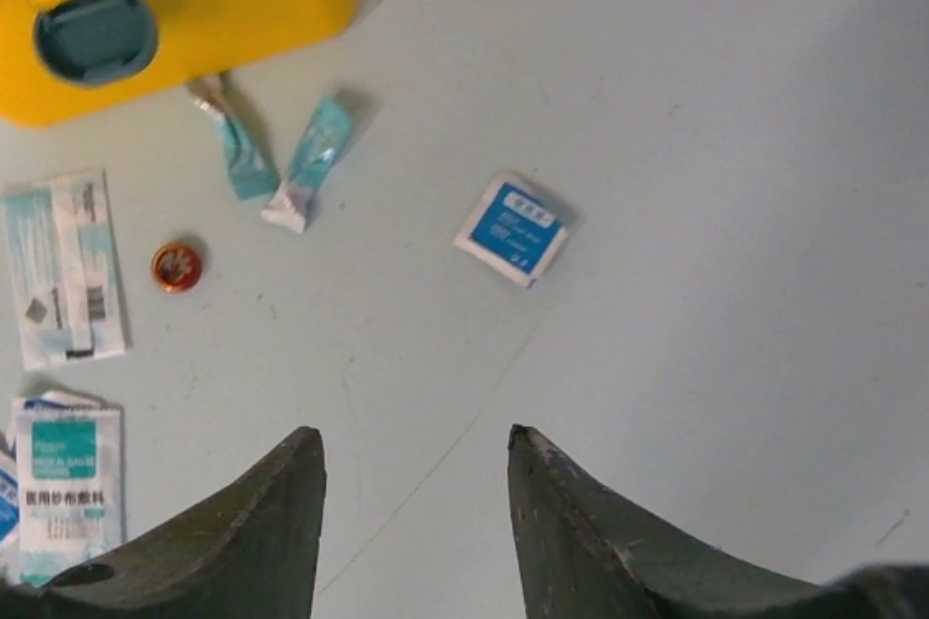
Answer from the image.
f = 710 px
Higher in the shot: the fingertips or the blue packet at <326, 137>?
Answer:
The blue packet at <326, 137>
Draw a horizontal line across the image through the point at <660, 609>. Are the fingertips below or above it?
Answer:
Above
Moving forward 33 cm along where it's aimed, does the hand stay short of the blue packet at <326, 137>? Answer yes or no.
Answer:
No
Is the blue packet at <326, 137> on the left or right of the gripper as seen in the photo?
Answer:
Left
